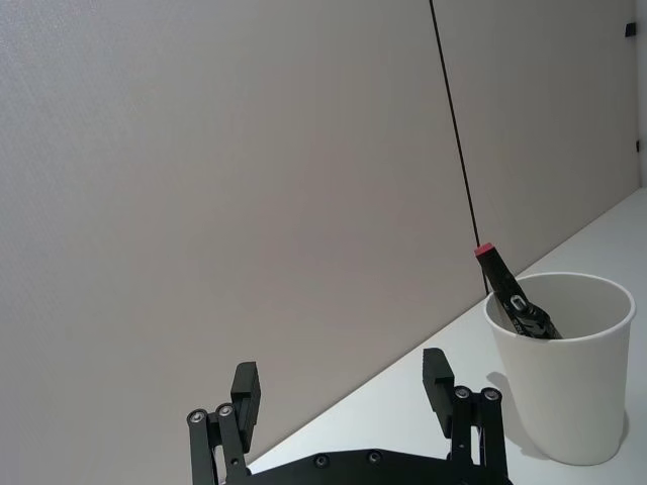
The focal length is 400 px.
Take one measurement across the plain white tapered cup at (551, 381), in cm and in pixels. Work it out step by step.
True size: about 13.2 cm
Edge pixels: (544, 453), (563, 273)
Size in the image = sqrt((563 - 544)^2 + (453 - 273)^2) = 181 px
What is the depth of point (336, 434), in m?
0.37
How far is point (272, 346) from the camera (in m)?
0.36
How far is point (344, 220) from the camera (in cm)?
39.4
